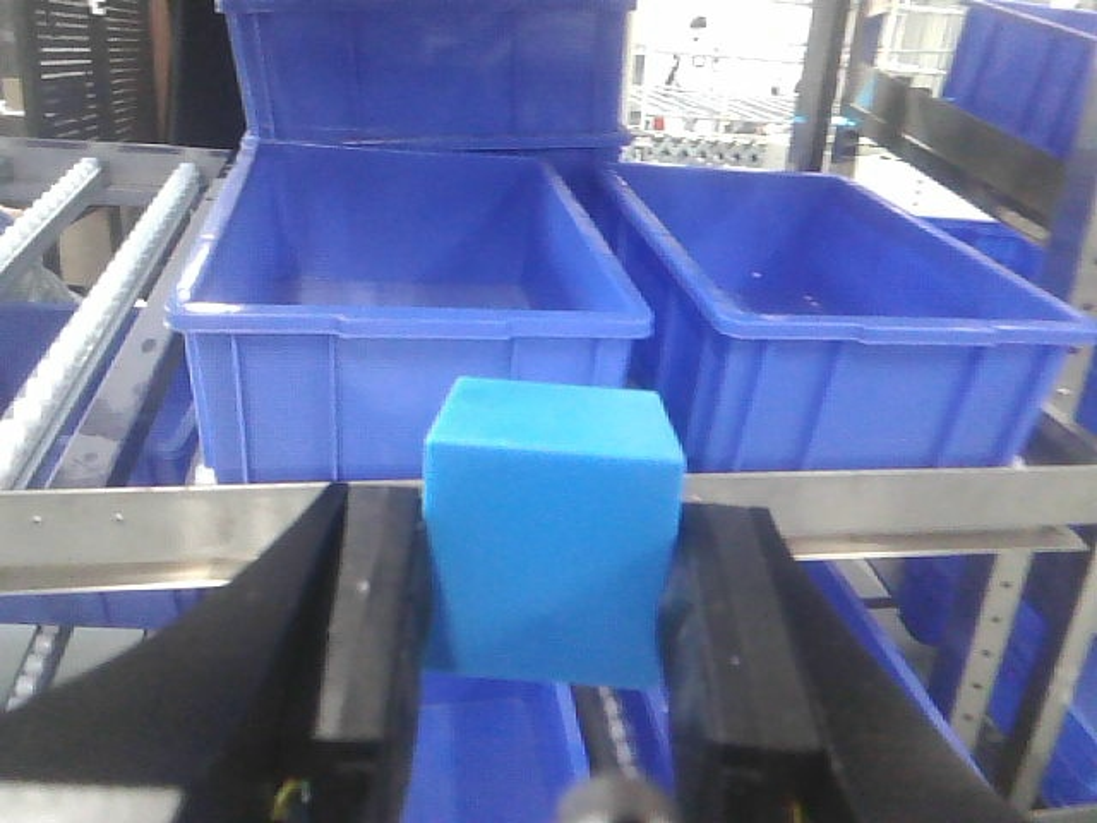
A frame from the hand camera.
Prompt: the sky-blue matte cube how wide
I need it in cm. Roughly is fine.
Response: Approximately 3 centimeters

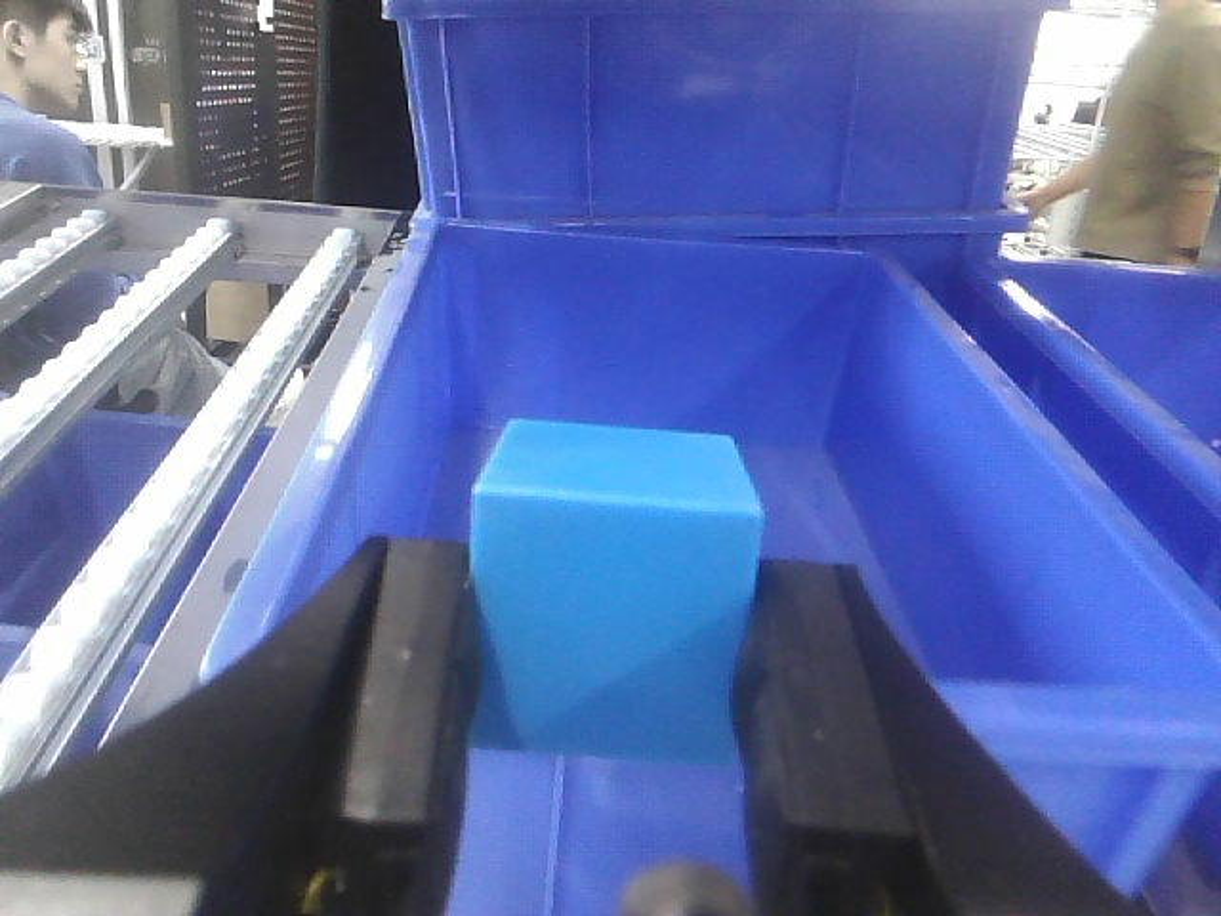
Prompt: the sky-blue cube how wide
I need it in cm. Roughly is fine.
Response: Approximately 3 centimeters

